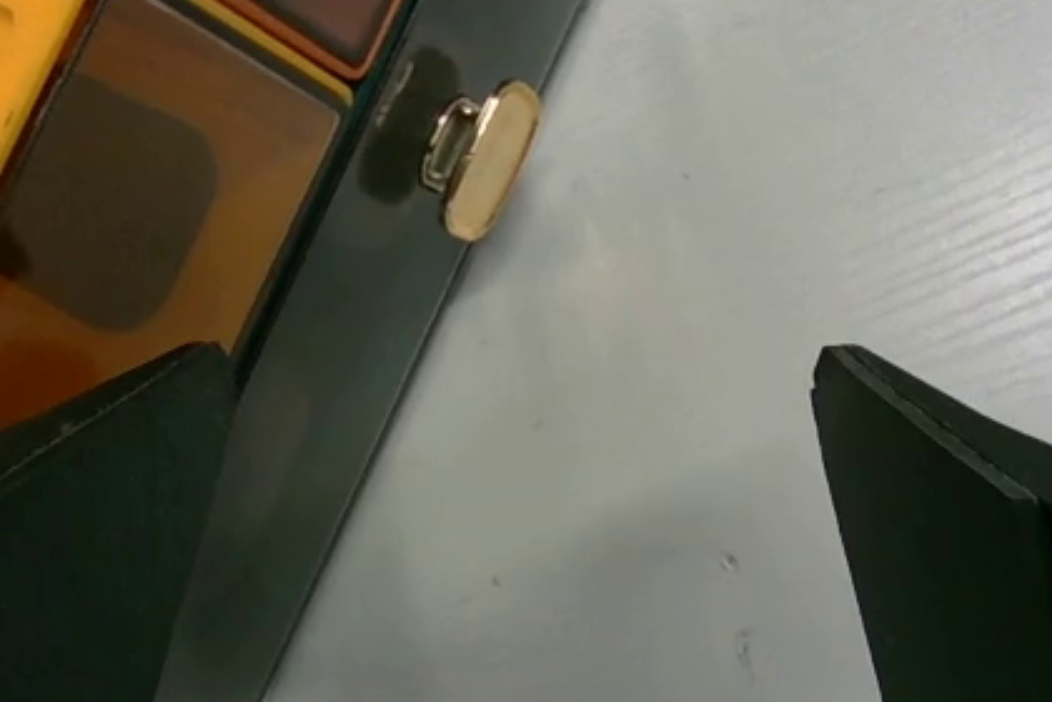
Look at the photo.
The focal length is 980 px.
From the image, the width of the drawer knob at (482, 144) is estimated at one inch.
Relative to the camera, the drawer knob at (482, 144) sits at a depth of eight inches.
